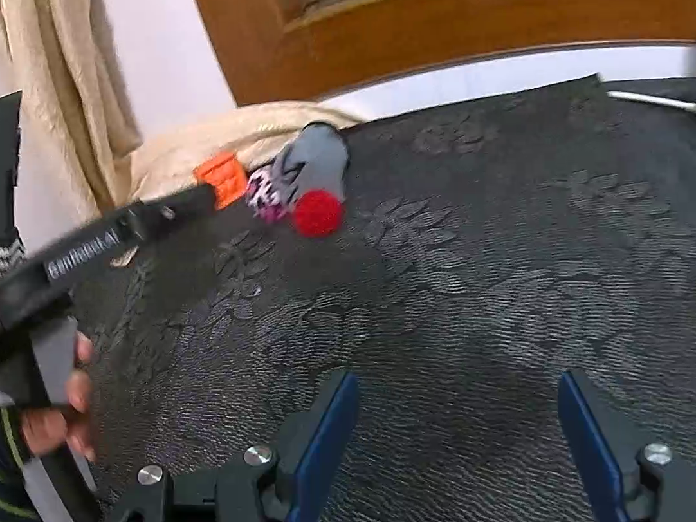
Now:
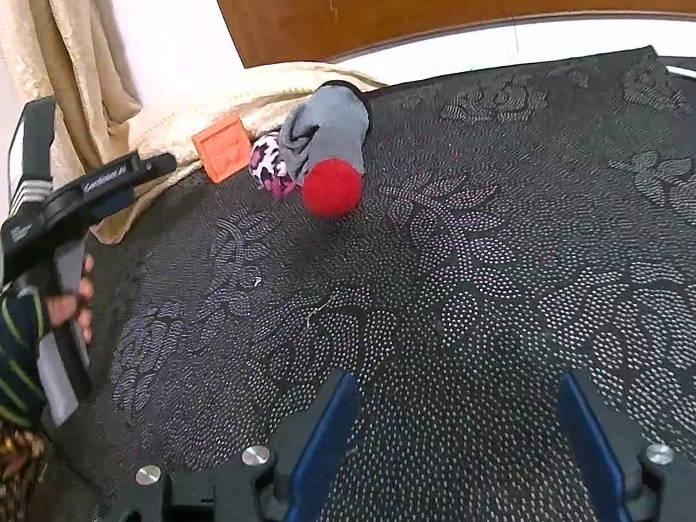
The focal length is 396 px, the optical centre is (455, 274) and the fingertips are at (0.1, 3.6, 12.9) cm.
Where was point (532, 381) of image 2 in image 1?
[473, 353]
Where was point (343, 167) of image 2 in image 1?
[326, 196]
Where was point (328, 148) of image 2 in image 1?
[314, 180]
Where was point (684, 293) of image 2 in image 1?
[602, 282]
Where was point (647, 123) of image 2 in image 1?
[585, 144]
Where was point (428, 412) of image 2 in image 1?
[394, 385]
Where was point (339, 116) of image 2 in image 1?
[323, 152]
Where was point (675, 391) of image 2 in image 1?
[589, 356]
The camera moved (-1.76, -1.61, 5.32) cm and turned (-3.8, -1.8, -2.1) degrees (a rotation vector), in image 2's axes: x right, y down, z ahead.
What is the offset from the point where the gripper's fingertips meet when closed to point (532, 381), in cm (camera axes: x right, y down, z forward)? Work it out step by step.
In image 1: (473, 353)
Lens distortion: small
Corrected for the turn = (473, 353) rotated by (3.8, 1.8, 2.1) degrees = (483, 327)
Shift in y = 327 - 381 = -54 px
Pixels from centre = 327 - 274 = 53 px
Depth = (focal length · move down - pixels from centre · move ahead) / shift = (396 · (-1.61) - 53 · 5.32) / (-54) = (-637.56 - 281.96) / (-54) = -919.52 / (-54) = 17.0 cm
Right of the camera ≈ 3.4 cm
Down from the camera ≈ 4.8 cm
From the fingertips = (right, down, depth) - fingertips = (3.4, 4.8, 17.0) - (0.1, 3.6, 12.9) = (3.3, 1.2, 4.1) cm
If I closed now, would that point be between the fingertips? no
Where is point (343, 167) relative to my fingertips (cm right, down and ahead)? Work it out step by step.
In image 1: (326, 196)
Lens distortion: small
Corrected for the turn = (326, 196) rotated by (3.8, 1.8, 2.1) degrees = (341, 165)
Shift in x = 341 - 343 = -2 px, too small to triangulate
Depth by eye ≈ 25.0 cm
Right of the camera ≈ -7.5 cm
Down from the camera ≈ -7.1 cm
From the fingertips = (right, down, depth) - fingertips = (-7.5, -7.1, 25.0) - (0.1, 3.6, 12.9) = (-7.6, -10.7, 12.1) cm
If I closed now, would that point be between the fingertips? no
